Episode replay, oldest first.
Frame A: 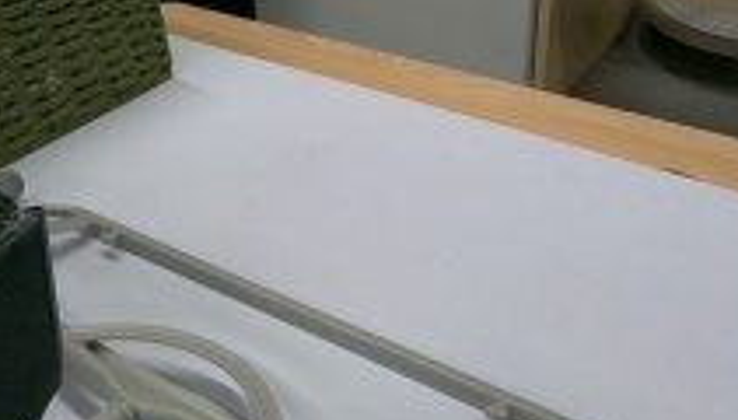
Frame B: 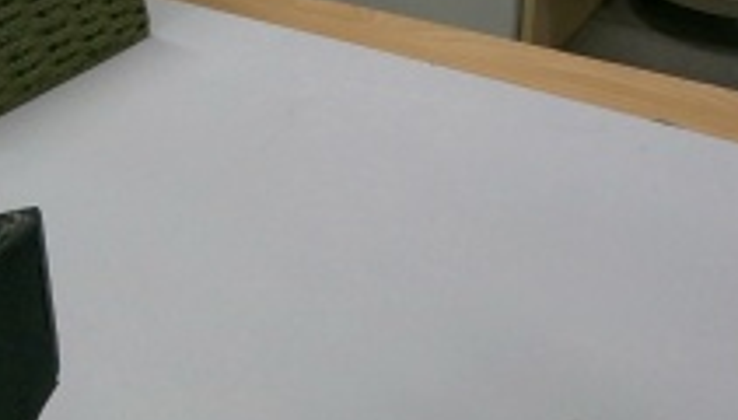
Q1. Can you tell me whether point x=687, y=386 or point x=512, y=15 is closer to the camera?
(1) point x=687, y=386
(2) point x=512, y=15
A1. (1)

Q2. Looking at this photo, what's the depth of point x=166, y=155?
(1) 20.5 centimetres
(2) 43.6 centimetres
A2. (2)

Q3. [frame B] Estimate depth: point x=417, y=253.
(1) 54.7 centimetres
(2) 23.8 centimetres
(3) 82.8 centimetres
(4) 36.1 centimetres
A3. (4)

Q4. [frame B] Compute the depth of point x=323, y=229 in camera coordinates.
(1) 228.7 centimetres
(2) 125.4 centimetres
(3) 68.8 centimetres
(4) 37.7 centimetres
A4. (4)

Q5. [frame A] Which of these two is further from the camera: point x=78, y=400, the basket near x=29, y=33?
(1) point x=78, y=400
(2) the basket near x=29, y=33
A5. (2)

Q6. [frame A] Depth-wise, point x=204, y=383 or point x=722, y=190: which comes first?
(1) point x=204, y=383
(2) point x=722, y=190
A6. (1)

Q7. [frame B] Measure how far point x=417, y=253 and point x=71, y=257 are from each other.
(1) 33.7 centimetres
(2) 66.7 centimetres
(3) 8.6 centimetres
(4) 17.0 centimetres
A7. (4)

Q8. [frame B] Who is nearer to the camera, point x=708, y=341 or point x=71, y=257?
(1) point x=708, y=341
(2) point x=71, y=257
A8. (1)

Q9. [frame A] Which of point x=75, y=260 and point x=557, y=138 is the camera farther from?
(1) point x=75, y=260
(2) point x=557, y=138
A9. (2)

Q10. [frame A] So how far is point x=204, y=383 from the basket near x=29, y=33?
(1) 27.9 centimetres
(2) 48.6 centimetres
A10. (1)

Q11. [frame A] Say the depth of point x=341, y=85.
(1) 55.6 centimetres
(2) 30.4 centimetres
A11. (1)

